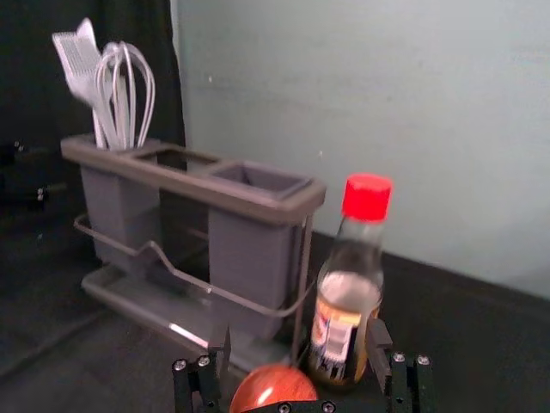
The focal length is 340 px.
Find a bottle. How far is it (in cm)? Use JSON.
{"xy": [350, 281], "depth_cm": 23.1}
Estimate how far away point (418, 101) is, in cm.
66.4
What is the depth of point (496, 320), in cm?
35.9
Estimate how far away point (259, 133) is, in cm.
85.8
